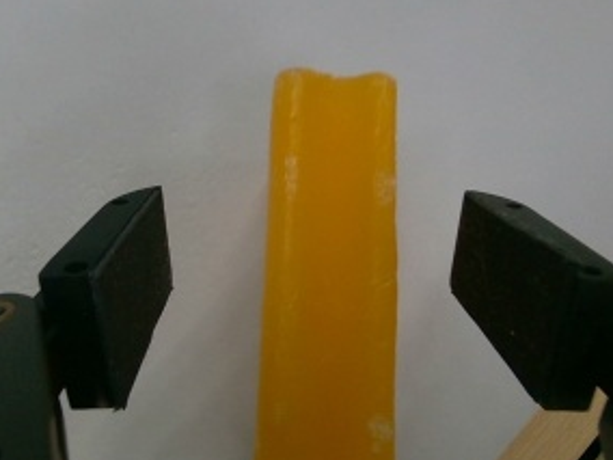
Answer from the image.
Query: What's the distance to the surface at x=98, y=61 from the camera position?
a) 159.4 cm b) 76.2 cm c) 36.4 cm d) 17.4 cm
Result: d) 17.4 cm
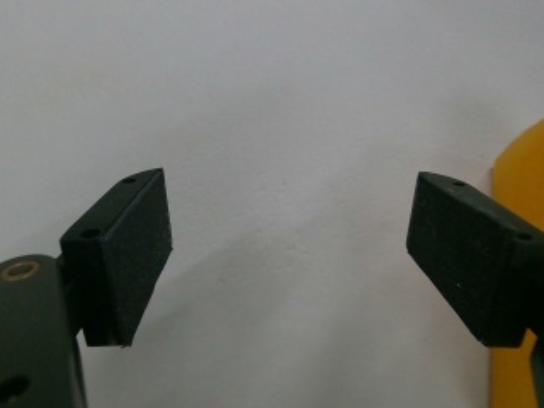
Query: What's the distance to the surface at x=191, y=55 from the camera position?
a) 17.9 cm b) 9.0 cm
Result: a) 17.9 cm
